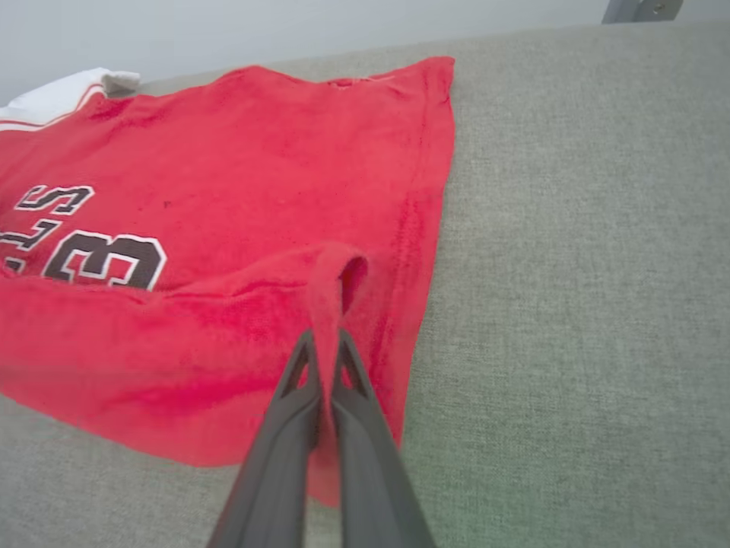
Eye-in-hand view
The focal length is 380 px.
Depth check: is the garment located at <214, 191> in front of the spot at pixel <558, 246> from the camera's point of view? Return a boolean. False
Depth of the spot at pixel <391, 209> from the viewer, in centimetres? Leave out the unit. 18.7
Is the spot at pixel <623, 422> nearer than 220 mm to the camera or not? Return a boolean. True
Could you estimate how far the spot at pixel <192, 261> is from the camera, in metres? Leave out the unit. 0.186
